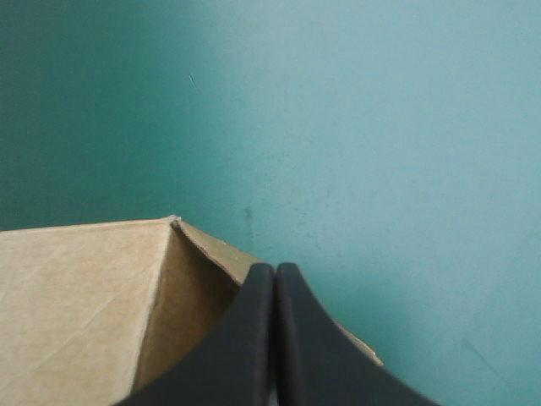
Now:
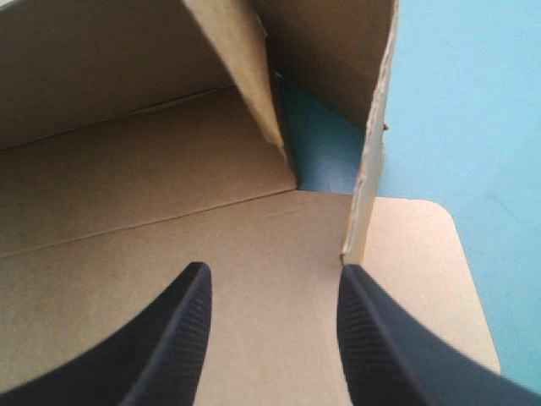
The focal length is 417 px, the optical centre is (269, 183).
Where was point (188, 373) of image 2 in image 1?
on the gripper
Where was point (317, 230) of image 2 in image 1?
hidden
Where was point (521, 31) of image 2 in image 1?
[484, 174]
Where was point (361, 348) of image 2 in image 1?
on the gripper
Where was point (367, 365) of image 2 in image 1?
on the gripper
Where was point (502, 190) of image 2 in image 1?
[476, 341]
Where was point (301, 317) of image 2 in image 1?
out of view
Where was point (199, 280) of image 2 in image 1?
on the gripper
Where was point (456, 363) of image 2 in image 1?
on the gripper
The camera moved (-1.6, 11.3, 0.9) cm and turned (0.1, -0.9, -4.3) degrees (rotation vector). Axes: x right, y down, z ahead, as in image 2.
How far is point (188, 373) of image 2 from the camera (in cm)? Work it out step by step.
Same point in image 1: it moves with the camera, so can't triangulate
Depth ≈ 9.6 cm
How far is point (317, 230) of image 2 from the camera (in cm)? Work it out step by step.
Same point in image 1: hidden, so can't triangulate
Depth ≈ 28.7 cm
